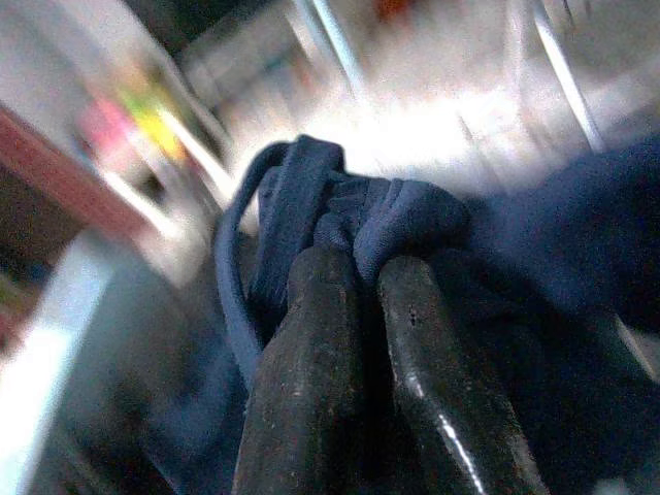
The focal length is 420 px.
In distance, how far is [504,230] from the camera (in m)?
0.12

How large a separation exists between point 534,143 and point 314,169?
3.366 ft

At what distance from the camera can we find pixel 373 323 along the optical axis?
8.1 centimetres

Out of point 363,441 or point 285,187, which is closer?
point 363,441

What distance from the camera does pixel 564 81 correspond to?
763mm

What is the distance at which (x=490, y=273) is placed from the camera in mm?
111

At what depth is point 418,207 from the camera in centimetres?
9.6

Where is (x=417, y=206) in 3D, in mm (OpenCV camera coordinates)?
(19, -9, 95)

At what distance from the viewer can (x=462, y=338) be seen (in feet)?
0.21

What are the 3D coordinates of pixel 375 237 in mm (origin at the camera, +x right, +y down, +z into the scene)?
(9, -2, 90)

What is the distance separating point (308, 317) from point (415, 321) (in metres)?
0.02

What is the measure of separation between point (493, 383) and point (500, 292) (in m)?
0.05

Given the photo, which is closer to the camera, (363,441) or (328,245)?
(363,441)

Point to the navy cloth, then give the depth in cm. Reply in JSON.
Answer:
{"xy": [382, 221], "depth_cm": 9.3}

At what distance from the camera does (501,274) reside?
112 mm

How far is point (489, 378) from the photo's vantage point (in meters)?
0.06

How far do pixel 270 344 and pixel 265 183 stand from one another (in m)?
0.06

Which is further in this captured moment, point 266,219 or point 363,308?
point 266,219
